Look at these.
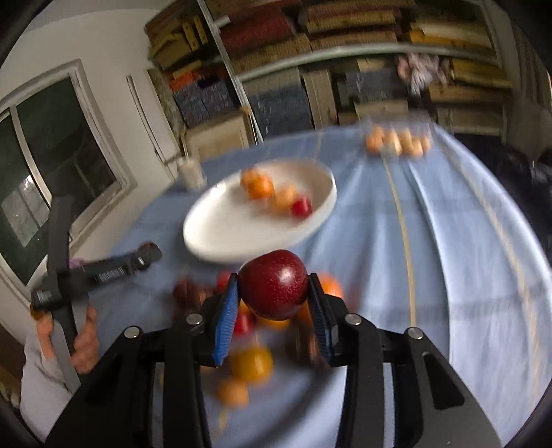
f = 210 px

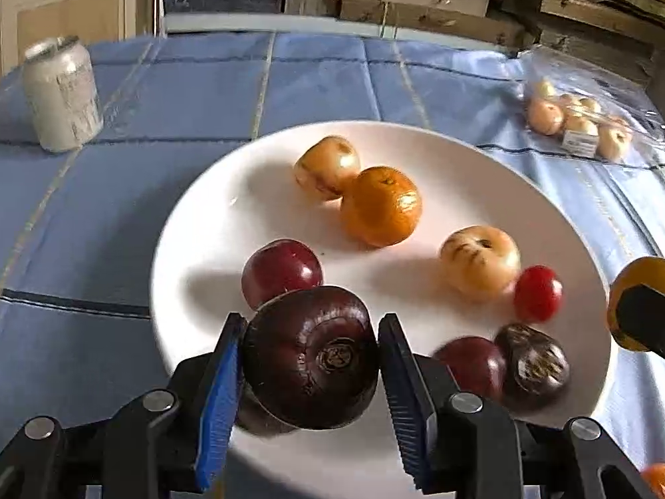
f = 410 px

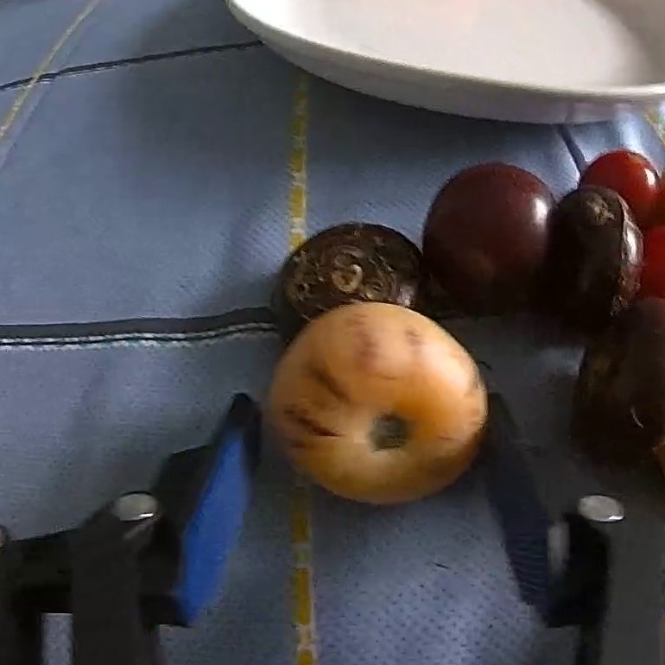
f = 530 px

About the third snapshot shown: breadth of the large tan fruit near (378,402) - 4.5 centimeters.
